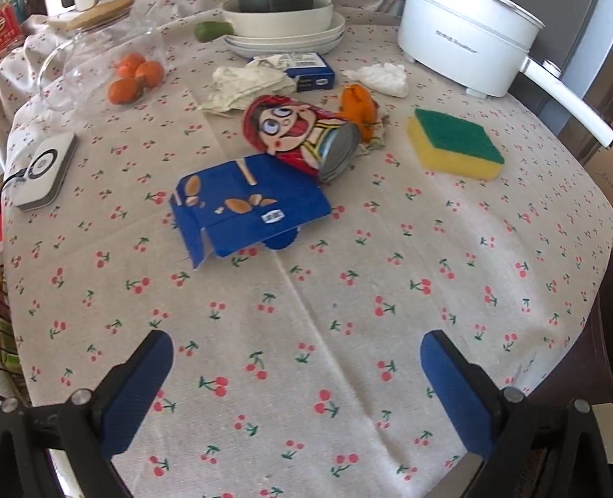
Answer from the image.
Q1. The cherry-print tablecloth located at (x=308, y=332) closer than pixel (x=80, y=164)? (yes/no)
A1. Yes

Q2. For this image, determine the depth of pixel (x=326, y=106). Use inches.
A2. Roughly 11.6 in

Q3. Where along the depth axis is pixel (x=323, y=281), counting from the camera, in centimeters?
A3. Roughly 19.6 cm

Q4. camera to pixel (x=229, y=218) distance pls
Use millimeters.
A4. Roughly 186 mm

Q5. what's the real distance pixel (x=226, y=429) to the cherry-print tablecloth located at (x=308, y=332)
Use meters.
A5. Roughly 0.079 m

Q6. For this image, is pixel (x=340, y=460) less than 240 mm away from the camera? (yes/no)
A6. Yes

